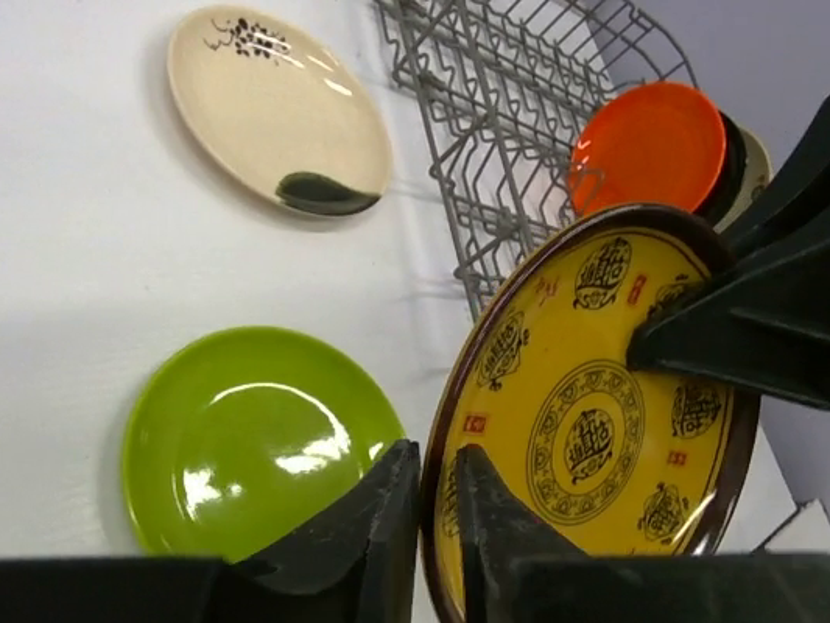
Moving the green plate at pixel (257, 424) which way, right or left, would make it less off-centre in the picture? right
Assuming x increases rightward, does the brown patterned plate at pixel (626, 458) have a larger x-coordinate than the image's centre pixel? yes
